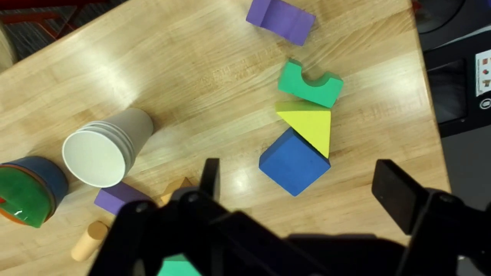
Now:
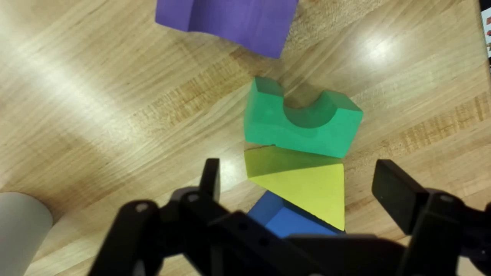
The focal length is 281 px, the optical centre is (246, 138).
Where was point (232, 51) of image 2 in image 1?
[278, 42]
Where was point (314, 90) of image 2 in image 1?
[321, 70]
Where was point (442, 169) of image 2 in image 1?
[397, 135]
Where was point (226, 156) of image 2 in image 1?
[264, 104]
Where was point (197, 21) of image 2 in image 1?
[265, 22]
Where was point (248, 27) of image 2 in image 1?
[289, 29]
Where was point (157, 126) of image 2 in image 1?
[228, 80]
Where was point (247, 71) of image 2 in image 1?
[284, 54]
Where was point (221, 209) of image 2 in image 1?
on the gripper
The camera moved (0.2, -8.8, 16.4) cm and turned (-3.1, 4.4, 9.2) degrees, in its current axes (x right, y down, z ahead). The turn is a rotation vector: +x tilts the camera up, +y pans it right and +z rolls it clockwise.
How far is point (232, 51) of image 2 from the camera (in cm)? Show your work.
Same point in image 1: (278, 42)
Lens distortion: small
Without the rotation = (278, 42) rotated by (3.1, -4.4, -9.2) degrees = (240, 23)
Parallax in y = 23 - 51 = -28 px
Pixels from centre = 23 - 138 = -115 px
Depth = (focal length × move down - pixels from centre × move ahead) / parallax = (281 × (-8.8) - (-115) × 16.4) / (-28) = (-2472.8 - (-1886)) / (-28) = -586.8 / (-28) = 21.0 cm
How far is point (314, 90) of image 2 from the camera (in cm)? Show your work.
Same point in image 1: (321, 70)
Lens distortion: small
Without the rotation = (321, 70) rotated by (3.1, -4.4, -9.2) degrees = (286, 45)
Parallax in y = 45 - 90 = -45 px
Pixels from centre = 45 - 138 = -93 px
Depth = (focal length × move down - pixels from centre × move ahead) / parallax = (281 × (-8.8) - (-93) × 16.4) / (-45) = (-2472.8 - (-1525.2)) / (-45) = -947.6 / (-45) = 21.1 cm
